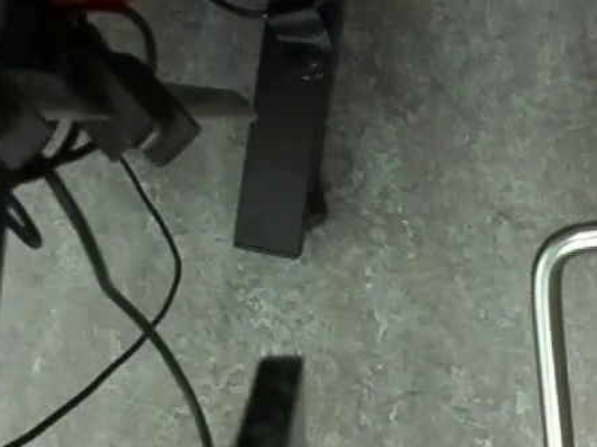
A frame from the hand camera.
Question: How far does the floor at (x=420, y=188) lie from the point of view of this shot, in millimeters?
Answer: Roughly 1081 millimeters

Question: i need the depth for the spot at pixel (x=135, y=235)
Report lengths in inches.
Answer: Roughly 46.1 inches

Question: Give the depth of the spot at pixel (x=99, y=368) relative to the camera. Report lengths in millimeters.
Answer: Roughly 1207 millimeters

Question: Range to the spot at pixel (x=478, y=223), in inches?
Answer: Roughly 42.1 inches

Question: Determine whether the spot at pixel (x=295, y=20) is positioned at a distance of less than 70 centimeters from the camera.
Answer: No

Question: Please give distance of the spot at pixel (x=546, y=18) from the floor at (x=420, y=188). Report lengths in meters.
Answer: Roughly 0.225 meters

